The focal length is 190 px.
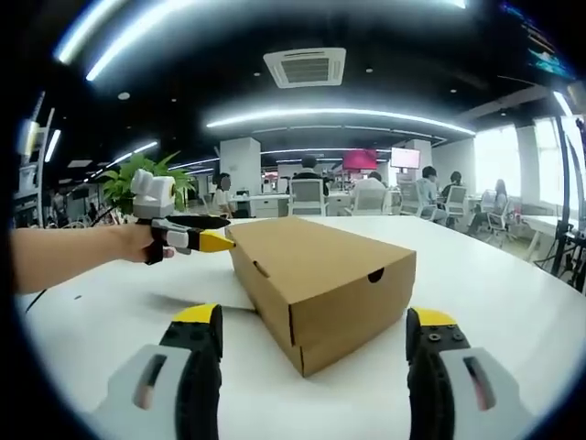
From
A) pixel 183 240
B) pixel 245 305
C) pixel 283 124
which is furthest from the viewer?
pixel 283 124

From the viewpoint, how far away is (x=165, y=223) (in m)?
0.222

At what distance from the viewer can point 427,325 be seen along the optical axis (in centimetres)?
7.4

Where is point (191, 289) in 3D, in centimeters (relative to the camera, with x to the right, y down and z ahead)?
(-21.0, 11.9, 28.9)

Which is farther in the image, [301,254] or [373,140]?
[373,140]

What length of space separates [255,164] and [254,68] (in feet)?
9.509

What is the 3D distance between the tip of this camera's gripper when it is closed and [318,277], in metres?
0.023

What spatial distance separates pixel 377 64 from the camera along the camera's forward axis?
183.4cm

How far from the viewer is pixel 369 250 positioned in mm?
201

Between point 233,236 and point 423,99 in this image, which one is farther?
point 423,99

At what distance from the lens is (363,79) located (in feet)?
7.445

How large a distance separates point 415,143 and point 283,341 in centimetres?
636.2

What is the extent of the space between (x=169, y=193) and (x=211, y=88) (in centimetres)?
305.3

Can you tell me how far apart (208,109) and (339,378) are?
3968 millimetres

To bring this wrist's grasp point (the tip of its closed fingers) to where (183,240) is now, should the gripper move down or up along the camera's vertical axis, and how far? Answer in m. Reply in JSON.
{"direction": "up", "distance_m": 0.032}

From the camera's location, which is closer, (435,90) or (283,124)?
(435,90)

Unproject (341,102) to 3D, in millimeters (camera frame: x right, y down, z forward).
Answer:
(641, -2294, 3092)

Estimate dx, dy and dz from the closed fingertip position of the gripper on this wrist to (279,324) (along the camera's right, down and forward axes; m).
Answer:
(-0.035, 0.028, 0.015)

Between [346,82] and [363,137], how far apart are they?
2789mm

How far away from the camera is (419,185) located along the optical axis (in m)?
2.493

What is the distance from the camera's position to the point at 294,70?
188.9cm

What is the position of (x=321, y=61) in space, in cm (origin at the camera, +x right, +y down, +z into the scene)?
(16.7, -195.5, 172.1)

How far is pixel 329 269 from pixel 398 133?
225.38 inches

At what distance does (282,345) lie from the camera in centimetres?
16.3

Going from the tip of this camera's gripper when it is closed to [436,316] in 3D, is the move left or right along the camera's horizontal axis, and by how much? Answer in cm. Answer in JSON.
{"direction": "right", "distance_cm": 6.0}

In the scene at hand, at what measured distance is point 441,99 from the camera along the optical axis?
2.399 m

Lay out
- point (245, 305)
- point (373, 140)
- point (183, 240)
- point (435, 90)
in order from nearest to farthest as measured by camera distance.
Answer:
point (183, 240)
point (245, 305)
point (435, 90)
point (373, 140)
